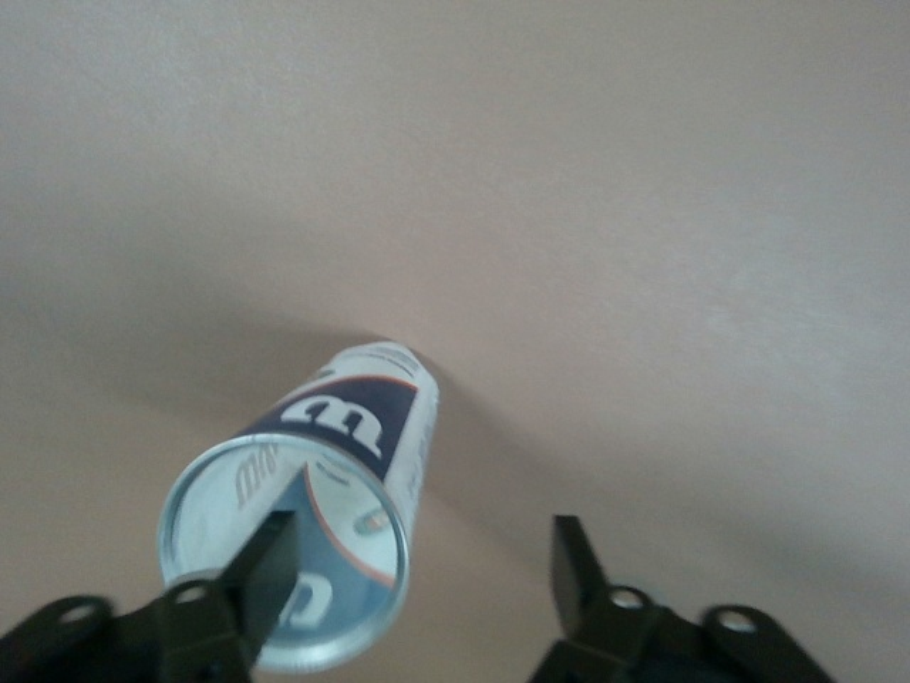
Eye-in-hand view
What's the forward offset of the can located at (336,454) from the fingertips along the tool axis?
~0.8 cm
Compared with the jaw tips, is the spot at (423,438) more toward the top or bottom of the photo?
top
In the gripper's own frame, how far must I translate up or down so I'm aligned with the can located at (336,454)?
2.9 cm up
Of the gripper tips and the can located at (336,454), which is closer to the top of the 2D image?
the can located at (336,454)
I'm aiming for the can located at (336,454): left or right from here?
left
